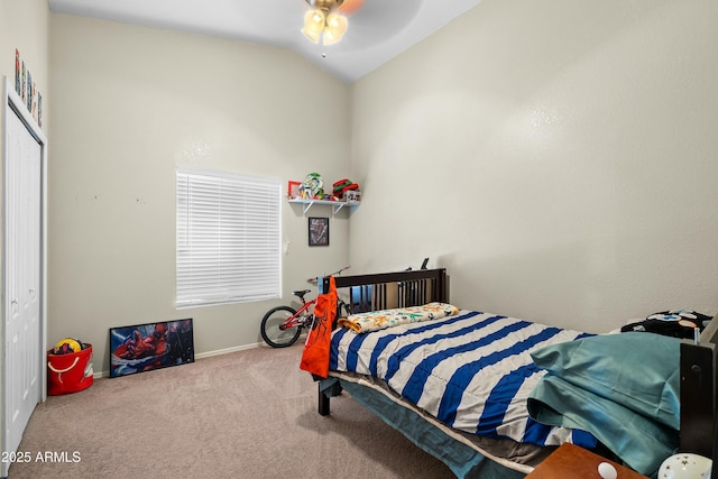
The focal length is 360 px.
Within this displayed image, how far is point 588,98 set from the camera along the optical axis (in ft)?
7.54

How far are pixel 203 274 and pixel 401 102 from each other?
2.62 m

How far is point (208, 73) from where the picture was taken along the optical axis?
3482 millimetres

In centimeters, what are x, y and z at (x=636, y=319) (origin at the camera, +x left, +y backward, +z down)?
(-156, -202, 45)

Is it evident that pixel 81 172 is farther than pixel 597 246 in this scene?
Yes

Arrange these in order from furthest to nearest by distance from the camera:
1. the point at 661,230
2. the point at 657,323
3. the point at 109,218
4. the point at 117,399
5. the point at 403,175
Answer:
the point at 403,175 > the point at 109,218 > the point at 117,399 > the point at 661,230 > the point at 657,323

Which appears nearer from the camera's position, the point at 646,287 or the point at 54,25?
the point at 646,287

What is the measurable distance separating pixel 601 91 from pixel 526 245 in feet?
3.54

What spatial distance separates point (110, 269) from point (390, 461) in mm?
2728

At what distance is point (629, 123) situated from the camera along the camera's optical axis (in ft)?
6.97

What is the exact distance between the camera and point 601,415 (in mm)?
1039

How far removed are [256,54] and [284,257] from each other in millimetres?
2152

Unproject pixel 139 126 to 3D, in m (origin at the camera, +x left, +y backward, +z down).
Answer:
(1.94, -3.17, -1.00)

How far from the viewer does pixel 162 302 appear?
330 cm

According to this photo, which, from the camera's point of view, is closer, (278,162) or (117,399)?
(117,399)

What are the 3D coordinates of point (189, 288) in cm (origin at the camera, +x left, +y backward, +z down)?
(162, -344, 47)

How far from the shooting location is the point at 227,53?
357cm

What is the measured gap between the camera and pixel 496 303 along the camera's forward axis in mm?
2840

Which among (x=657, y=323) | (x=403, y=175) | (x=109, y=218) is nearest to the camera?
(x=657, y=323)

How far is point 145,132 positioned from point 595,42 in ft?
11.6

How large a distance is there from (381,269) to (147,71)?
2910mm

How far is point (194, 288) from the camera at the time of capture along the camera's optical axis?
11.4 feet

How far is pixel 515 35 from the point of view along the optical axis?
2691mm
